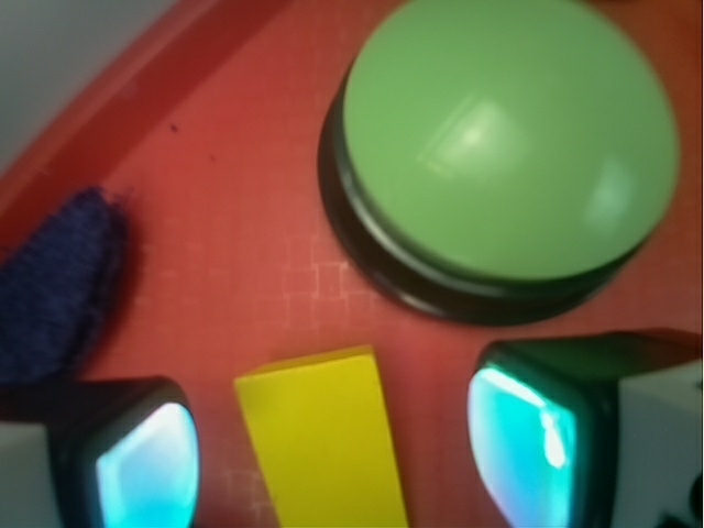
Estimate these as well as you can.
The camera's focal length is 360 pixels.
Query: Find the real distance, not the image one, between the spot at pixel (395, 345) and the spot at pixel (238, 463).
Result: 5.4 cm
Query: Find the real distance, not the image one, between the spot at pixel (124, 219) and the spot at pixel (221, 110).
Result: 4.6 cm
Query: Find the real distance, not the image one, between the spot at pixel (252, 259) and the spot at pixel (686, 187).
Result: 13.1 cm
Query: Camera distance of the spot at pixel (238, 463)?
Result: 9.7 cm
